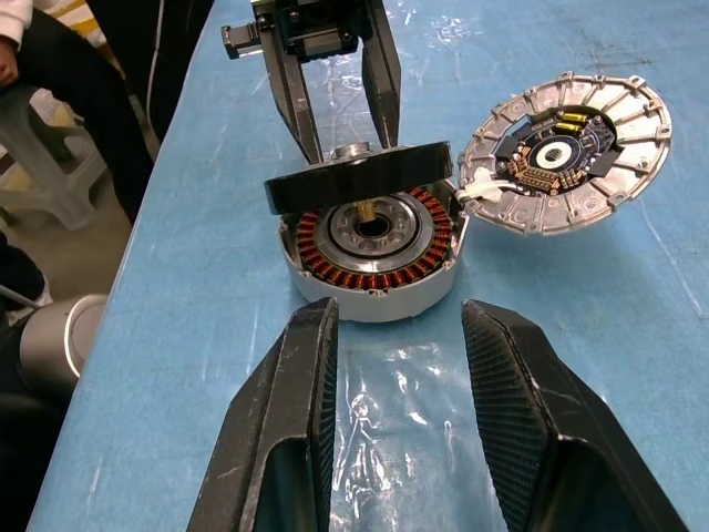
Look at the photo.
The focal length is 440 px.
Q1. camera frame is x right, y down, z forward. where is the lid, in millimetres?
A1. 100, -54, 198

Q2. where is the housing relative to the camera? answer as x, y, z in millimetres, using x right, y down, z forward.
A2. 9, -3, 201

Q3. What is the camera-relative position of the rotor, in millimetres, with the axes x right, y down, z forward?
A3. 3, -29, 148

